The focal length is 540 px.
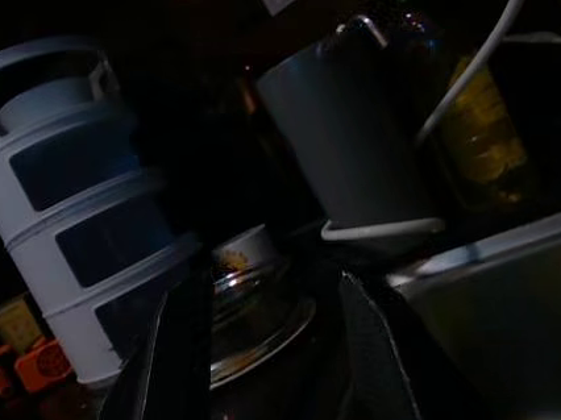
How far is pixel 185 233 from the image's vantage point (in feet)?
2.273

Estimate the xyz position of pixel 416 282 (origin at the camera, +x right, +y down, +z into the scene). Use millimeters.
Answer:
(139, 74, 563)

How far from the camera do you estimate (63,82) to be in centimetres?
64.8

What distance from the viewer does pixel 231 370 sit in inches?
17.05

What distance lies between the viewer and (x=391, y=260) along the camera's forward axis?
23.03 inches

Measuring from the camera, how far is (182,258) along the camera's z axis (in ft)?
2.163

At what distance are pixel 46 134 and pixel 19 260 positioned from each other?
0.514ft

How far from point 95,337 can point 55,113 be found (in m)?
0.276

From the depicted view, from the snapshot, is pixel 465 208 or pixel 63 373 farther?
pixel 63 373

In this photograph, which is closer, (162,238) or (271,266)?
(271,266)

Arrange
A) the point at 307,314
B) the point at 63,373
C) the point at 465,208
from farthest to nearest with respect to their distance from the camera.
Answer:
the point at 63,373 → the point at 465,208 → the point at 307,314

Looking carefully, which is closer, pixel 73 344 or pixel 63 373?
pixel 73 344

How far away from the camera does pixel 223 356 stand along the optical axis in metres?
0.451

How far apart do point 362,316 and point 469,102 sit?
51.5 cm

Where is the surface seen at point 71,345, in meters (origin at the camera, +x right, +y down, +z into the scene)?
(-0.252, 0.163, 0.621)

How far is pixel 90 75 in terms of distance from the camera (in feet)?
2.210

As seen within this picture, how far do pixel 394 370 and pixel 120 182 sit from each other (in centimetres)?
60.5

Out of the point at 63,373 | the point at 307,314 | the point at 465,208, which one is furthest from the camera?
the point at 63,373

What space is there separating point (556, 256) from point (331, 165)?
0.733 feet

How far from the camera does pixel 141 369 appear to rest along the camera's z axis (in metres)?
0.076

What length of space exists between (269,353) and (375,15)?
0.354 metres

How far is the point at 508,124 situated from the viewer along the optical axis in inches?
22.18

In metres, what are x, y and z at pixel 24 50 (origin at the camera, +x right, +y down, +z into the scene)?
(-0.316, -0.197, 0.631)
